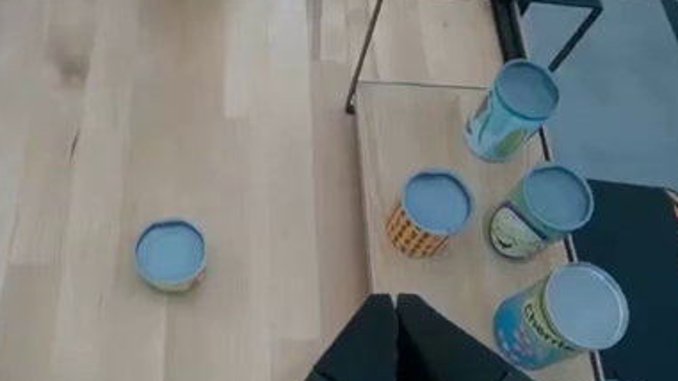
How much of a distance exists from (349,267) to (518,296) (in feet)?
0.533

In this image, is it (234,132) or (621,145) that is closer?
(234,132)

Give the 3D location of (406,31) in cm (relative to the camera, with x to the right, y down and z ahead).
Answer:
(8.2, -19.4, 71.7)

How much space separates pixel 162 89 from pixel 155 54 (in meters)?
0.048

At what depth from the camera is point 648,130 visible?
6.173ft

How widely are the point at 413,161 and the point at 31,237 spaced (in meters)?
0.370

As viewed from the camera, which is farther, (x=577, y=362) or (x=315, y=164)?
(x=315, y=164)

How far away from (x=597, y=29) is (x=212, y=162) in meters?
1.867

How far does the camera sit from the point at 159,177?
1.877 ft

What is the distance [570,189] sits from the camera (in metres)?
0.501

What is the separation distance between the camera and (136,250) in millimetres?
507

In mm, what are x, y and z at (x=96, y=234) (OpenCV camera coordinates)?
(-227, 41, 535)

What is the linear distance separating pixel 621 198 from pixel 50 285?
1.624 metres

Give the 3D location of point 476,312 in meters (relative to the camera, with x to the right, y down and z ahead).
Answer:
(0.124, 0.111, 0.519)

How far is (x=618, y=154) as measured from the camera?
181.5 cm

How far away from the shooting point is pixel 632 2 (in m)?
2.154

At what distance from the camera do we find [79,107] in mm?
591

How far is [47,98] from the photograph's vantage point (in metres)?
0.589

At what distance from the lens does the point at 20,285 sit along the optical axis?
501 mm

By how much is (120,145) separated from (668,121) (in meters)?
1.878

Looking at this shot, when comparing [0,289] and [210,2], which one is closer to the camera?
[0,289]

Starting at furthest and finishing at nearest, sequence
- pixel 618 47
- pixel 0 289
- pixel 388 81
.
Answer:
pixel 618 47 → pixel 388 81 → pixel 0 289

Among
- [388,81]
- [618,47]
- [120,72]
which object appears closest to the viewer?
[120,72]
